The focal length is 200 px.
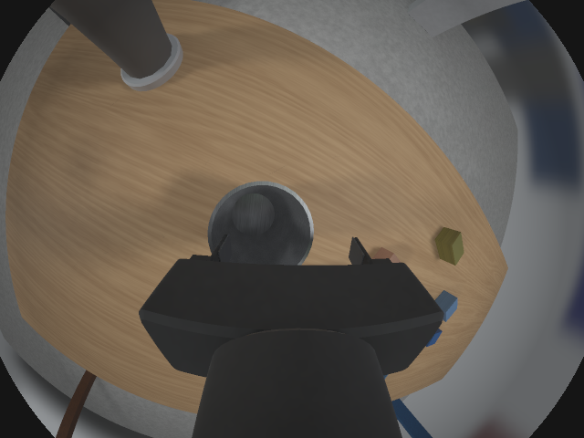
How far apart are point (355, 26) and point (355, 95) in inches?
65.92

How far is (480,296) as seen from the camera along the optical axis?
1.817ft

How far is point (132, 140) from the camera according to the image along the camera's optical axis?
0.187 meters

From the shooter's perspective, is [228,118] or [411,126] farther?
[411,126]

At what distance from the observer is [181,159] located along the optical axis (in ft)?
0.694

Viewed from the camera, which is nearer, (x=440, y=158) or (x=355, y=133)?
(x=355, y=133)

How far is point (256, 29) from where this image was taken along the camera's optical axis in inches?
7.64

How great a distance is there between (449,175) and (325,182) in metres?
0.309

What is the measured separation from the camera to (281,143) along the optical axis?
24.0 centimetres

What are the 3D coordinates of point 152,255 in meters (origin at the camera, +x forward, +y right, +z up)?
(0.222, -0.187, -0.048)

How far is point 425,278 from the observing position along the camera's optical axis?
37.3cm

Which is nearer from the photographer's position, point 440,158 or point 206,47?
point 206,47

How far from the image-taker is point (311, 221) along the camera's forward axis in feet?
0.530

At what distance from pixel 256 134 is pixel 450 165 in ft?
1.321

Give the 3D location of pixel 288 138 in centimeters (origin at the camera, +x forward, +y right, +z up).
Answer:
(24.1, -0.4, 10.2)

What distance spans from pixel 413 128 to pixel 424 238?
8.49 inches

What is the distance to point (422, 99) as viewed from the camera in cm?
133.4
